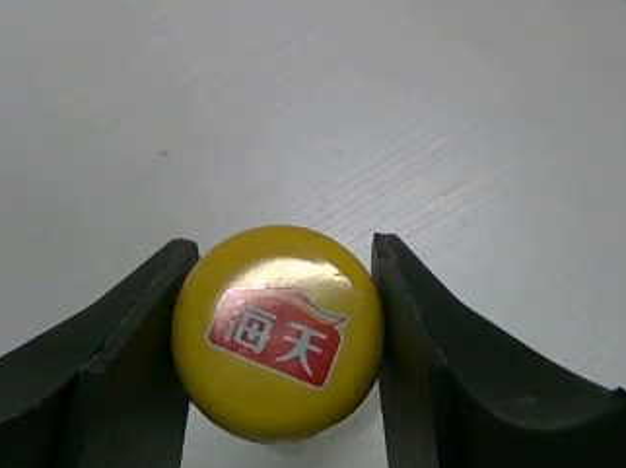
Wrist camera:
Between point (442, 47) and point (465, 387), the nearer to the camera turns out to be point (465, 387).
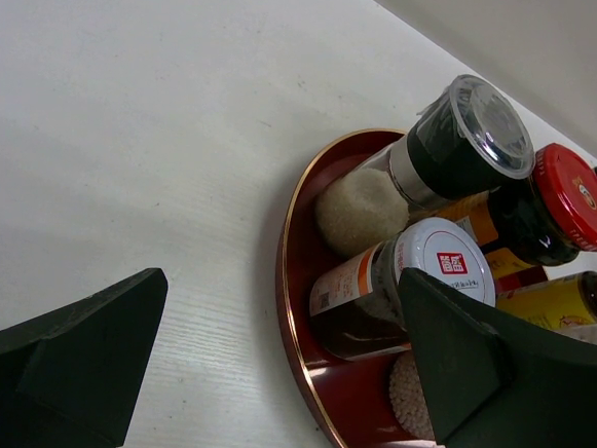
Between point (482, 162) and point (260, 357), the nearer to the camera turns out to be point (482, 162).
